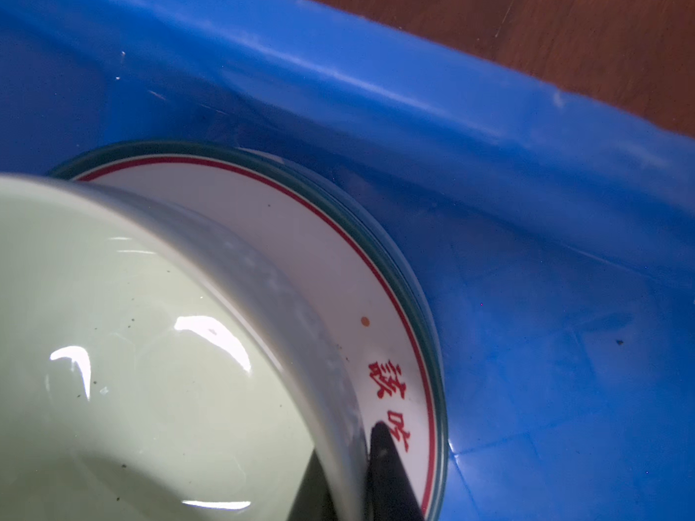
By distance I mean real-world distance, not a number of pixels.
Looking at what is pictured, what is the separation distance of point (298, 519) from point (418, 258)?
0.359 feet

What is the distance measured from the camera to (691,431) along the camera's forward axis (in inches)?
5.72

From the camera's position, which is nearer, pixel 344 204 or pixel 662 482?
pixel 344 204

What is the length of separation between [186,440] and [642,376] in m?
0.195

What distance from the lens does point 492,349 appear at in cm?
15.4

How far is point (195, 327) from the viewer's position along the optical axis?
0.120m

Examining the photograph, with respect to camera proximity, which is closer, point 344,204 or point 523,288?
point 344,204

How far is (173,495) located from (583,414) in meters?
0.180

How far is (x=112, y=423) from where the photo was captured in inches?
5.11

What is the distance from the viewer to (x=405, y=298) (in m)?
0.116

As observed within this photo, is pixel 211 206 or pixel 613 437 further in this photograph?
pixel 613 437

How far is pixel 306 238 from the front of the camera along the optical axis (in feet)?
0.382

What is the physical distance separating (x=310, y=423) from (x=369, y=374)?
68 millimetres

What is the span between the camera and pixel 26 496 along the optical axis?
120 millimetres

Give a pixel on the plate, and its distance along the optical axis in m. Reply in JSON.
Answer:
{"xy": [334, 252], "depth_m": 0.116}

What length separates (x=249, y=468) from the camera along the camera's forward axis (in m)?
0.128

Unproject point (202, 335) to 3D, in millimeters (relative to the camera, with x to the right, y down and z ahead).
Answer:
(-52, 25, 120)

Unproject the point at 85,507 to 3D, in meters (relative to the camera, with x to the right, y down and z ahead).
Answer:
(-0.099, 0.087, 0.128)
